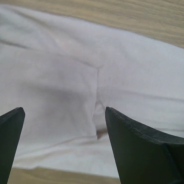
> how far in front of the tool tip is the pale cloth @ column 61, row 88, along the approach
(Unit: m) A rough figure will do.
0.06m
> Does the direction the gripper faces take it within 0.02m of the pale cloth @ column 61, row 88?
no
